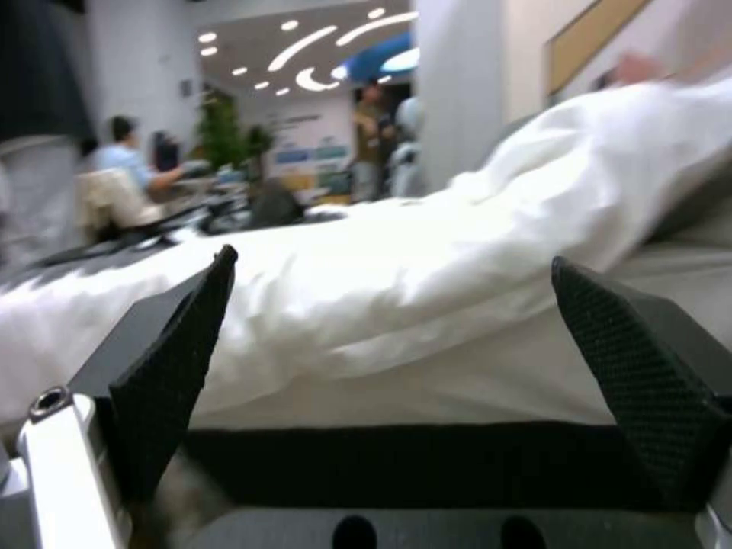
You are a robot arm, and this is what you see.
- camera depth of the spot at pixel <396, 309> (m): 0.522
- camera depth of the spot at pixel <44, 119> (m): 1.176
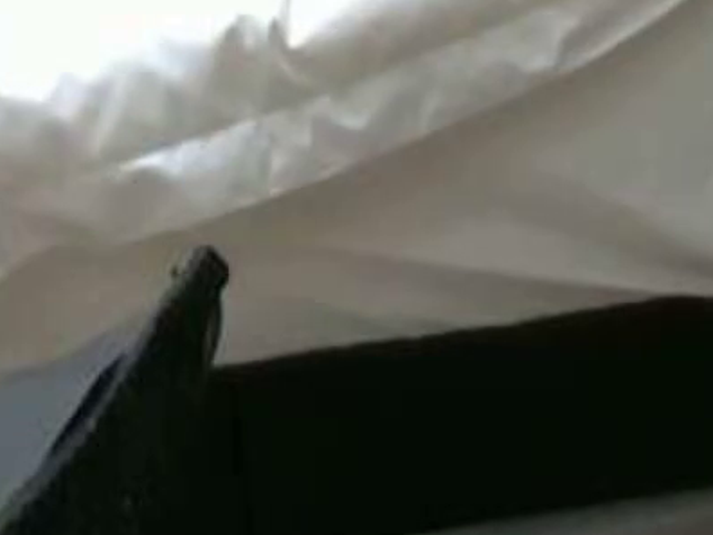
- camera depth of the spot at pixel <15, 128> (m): 0.554
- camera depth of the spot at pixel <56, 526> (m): 0.093
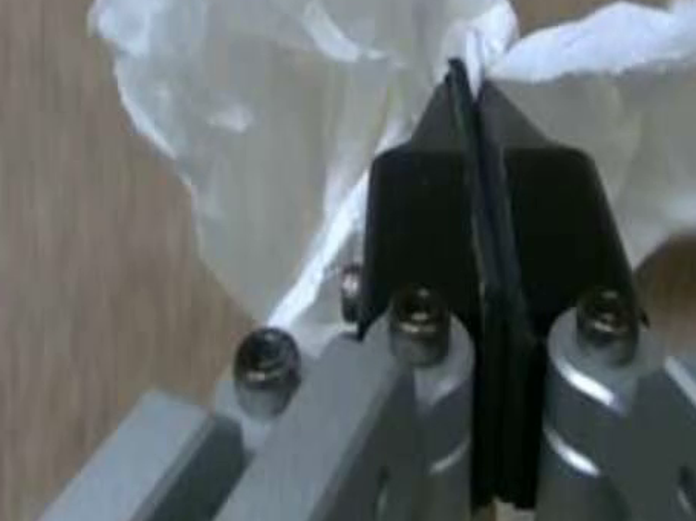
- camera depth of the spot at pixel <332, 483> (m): 0.073
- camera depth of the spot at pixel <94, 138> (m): 0.194
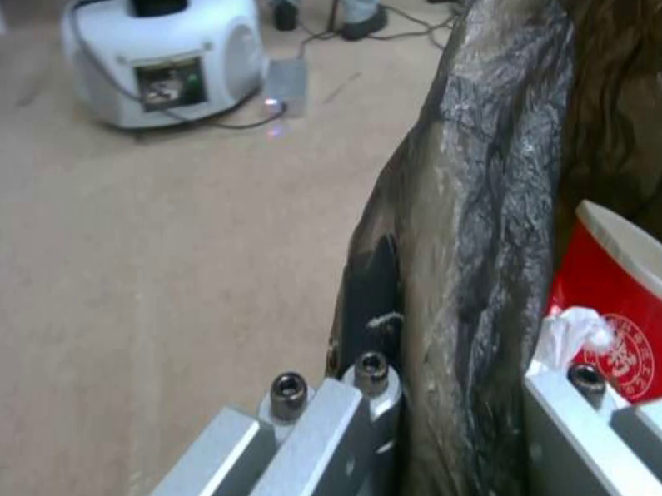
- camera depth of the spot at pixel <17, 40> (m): 1.584
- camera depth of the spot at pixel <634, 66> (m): 0.191
